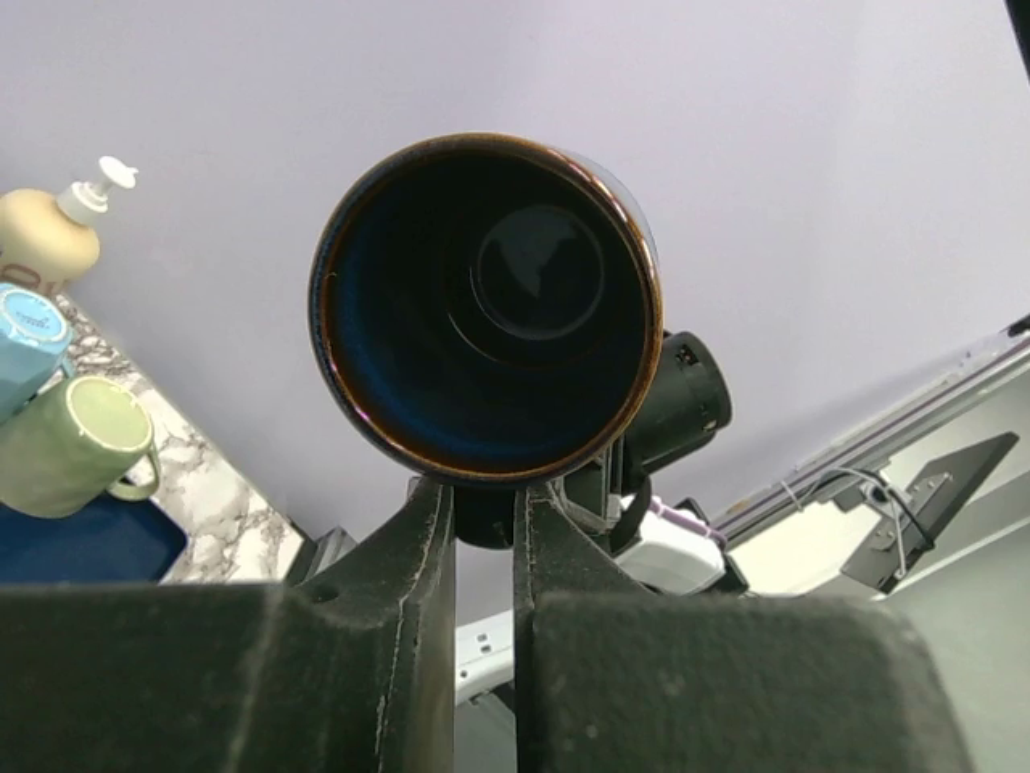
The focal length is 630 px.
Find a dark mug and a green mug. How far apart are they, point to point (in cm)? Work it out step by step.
Dark mug: at (485, 298), depth ≈ 15.5 cm
Green mug: at (81, 435), depth ≈ 45.8 cm
Gap in the image plane ≈ 31.8 cm
Depth gap = 45.8 - 15.5 = 30.3 cm
Distance = sqrt(gap in the image plane^2 + depth gap^2) = sqrt(31.8^2 + 30.3^2) = 43.9 cm
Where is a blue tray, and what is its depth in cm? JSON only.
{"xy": [116, 540], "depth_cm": 53.4}
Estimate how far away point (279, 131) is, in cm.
64.5
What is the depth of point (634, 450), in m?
0.313
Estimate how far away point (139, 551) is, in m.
0.547
